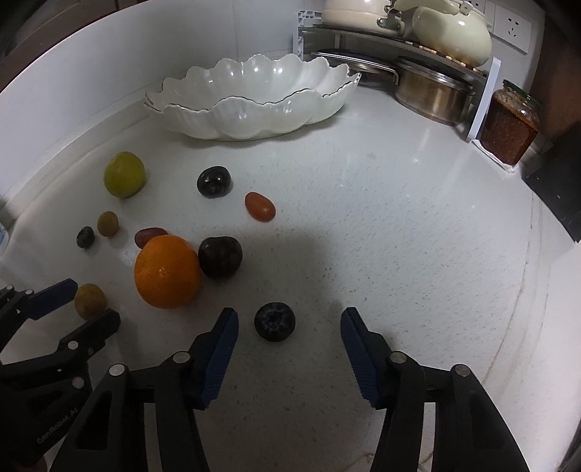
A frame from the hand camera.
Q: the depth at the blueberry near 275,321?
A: 4.6 in
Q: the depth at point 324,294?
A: 5.5 in
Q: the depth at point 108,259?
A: 6.1 in
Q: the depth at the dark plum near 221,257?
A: 5.2 in
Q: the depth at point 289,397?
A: 4.0 in
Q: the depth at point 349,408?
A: 3.8 in
